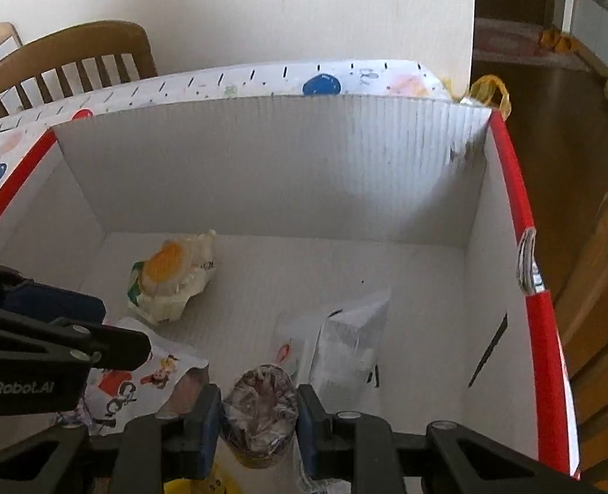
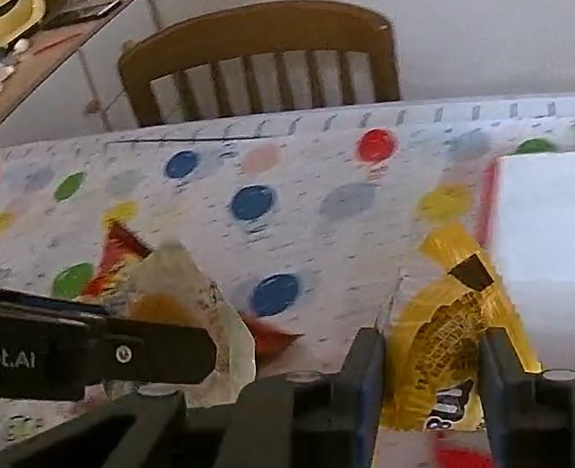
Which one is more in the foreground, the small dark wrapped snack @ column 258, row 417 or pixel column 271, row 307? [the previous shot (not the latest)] The small dark wrapped snack @ column 258, row 417 is in front.
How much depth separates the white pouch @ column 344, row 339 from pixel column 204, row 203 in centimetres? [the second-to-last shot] Pixel column 204, row 203 sits 8.3cm further back.
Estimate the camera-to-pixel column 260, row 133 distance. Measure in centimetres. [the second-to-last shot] Roughly 24.2cm.
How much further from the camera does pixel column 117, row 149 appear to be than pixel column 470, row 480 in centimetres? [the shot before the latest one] Estimated 19.9cm.
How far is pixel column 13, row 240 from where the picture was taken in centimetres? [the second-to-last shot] It's about 22.1cm away.
